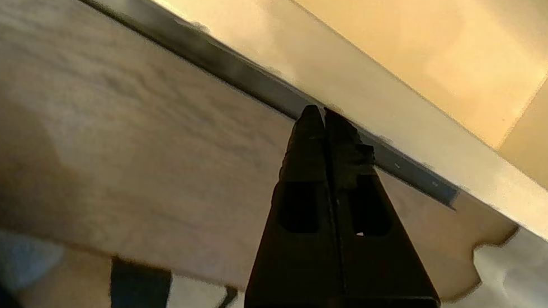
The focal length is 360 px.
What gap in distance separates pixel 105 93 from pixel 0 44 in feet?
0.392

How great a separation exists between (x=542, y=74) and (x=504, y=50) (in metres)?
0.052

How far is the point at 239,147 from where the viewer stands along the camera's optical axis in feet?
1.793

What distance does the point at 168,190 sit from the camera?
21.09 inches

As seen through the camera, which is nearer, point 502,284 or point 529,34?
point 529,34

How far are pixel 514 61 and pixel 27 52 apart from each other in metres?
0.507

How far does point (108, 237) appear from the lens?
20.95 inches

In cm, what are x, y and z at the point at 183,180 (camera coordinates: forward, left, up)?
(53.7, 13.3, -3.8)

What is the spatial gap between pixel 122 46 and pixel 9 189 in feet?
0.767

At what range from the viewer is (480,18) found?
247 millimetres

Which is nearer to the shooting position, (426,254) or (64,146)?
(64,146)

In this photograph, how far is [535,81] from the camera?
0.287m

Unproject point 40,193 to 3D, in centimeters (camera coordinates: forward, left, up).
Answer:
(48.5, 30.7, -5.2)

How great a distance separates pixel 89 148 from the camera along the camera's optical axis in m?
0.483

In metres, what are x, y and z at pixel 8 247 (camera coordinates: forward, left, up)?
(0.495, 0.354, -0.124)

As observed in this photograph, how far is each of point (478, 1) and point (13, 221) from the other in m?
0.578

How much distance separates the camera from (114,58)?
0.457 m

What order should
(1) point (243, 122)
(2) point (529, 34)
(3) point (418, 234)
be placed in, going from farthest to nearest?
(3) point (418, 234), (1) point (243, 122), (2) point (529, 34)

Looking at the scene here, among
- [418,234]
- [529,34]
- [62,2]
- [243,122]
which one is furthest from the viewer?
[418,234]

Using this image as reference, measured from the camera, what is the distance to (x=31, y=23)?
42.0 centimetres

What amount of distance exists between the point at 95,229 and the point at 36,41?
10.18 inches

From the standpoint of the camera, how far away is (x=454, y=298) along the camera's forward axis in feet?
2.728

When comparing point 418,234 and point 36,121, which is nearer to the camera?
point 36,121
